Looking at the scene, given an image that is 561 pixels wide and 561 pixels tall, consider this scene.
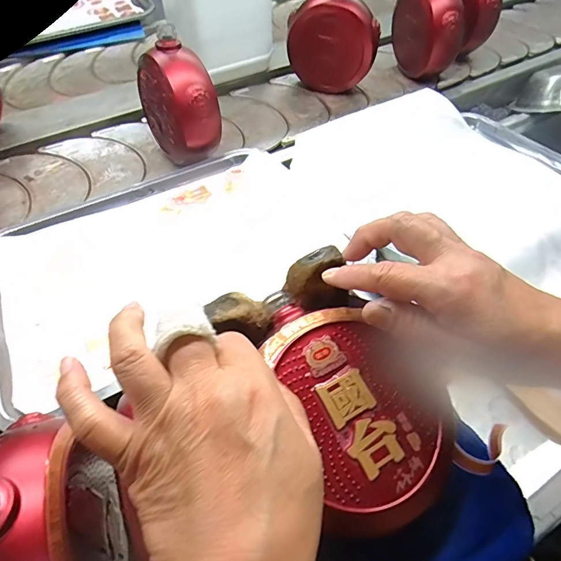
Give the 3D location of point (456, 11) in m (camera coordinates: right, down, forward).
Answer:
(0.269, -0.409, 0.637)

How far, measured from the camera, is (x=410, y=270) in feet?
0.766

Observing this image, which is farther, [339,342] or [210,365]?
[339,342]

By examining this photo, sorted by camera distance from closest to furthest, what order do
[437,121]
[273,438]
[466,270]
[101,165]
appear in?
[273,438], [466,270], [101,165], [437,121]

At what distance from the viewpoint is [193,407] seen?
17.7cm

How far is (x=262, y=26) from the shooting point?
2.230 ft

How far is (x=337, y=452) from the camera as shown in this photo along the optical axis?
0.240m

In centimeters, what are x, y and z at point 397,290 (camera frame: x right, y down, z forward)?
(6.6, 0.5, 23.5)

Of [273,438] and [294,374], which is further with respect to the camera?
[294,374]

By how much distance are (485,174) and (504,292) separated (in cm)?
50.7

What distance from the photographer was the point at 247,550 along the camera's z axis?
0.489 feet

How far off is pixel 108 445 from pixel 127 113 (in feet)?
1.999

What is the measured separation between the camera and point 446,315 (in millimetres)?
223

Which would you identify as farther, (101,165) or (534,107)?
(534,107)

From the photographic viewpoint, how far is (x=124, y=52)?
801 mm

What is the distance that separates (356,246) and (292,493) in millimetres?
157

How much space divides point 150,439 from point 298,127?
0.565 metres

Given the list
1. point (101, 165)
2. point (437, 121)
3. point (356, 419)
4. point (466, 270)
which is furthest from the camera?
point (437, 121)

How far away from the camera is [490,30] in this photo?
2.433 feet

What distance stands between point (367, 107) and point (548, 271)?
1.225 ft

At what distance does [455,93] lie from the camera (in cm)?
68.7

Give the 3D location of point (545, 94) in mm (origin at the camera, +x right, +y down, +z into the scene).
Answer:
(449, -315, 708)

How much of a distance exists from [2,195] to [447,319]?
1.893ft
